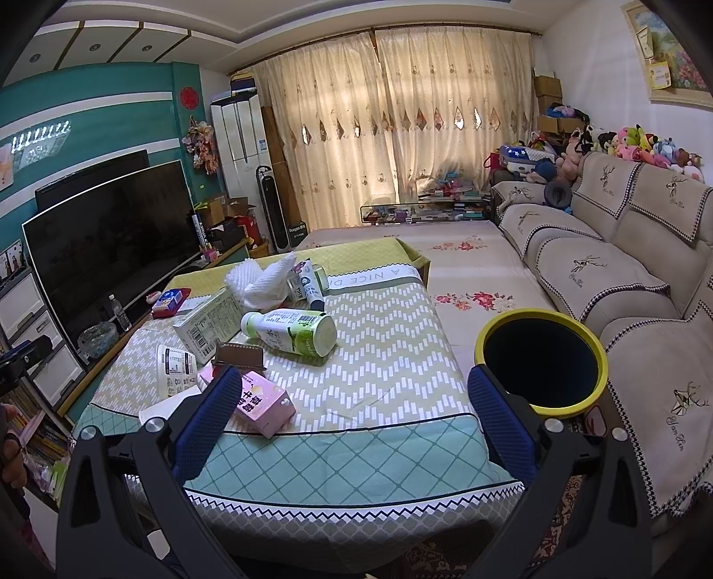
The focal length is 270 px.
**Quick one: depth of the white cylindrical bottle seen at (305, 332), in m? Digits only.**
0.328

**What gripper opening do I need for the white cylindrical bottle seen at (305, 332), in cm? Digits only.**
5.8

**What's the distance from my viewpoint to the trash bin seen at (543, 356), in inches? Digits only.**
16.6

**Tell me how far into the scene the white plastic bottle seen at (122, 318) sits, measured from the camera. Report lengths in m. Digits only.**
1.227

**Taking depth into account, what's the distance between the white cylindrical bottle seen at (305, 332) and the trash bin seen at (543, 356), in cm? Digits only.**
43.7

